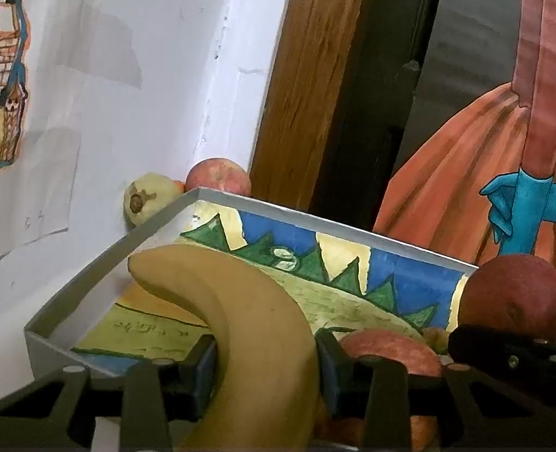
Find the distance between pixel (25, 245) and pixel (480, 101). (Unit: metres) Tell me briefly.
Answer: Approximately 0.644 m.
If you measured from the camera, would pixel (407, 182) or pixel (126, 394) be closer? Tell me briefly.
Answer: I'd say pixel (126, 394).
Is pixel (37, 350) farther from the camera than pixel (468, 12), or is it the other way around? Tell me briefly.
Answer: Pixel (468, 12), I'd say.
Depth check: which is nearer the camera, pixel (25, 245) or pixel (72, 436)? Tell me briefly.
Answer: Pixel (72, 436) is closest.
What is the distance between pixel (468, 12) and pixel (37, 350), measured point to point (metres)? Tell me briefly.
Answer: About 0.692 m, straight-line.
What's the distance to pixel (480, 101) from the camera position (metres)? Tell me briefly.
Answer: It's about 0.579 m away.
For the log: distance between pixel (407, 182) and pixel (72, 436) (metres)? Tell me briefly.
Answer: Somewhere around 0.649 m.
